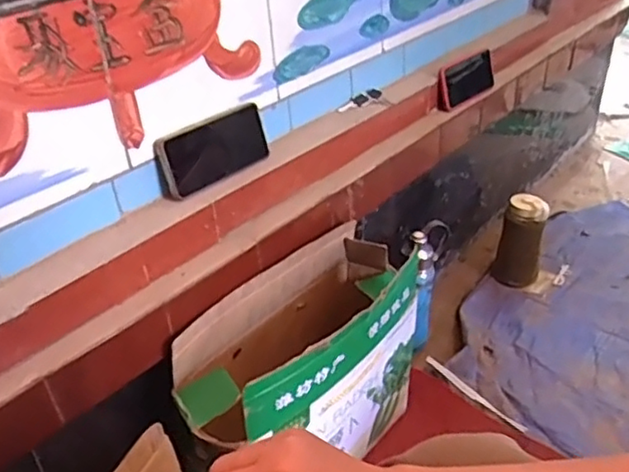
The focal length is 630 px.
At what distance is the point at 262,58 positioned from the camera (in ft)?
2.645

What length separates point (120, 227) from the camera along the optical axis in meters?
0.713

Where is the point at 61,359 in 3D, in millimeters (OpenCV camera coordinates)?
(-255, 124, 631)

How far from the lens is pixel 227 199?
30.73 inches

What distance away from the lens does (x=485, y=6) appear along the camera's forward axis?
1.219 meters

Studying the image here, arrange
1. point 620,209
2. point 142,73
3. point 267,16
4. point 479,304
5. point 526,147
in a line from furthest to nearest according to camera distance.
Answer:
point 526,147
point 620,209
point 479,304
point 267,16
point 142,73

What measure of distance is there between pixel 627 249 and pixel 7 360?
125.2 cm

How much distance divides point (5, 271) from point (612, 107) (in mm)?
1860

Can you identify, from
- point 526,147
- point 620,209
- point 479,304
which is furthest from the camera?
point 526,147

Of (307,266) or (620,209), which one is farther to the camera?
(620,209)

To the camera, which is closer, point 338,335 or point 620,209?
point 338,335

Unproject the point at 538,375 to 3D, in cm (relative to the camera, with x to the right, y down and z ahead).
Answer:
(39.7, 24.6, 110.7)

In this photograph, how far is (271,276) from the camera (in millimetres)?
837

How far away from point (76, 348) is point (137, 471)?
20.9 cm

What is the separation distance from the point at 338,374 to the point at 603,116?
1.501m

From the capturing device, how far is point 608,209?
4.931 ft

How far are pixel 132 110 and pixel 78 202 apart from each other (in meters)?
0.117

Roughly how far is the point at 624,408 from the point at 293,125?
0.709 metres

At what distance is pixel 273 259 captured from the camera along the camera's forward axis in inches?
32.66

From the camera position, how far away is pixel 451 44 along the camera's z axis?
1.165 meters

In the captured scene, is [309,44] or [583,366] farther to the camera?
[583,366]

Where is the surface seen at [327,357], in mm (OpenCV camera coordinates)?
(15, 142, 730)

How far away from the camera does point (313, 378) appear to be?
736mm
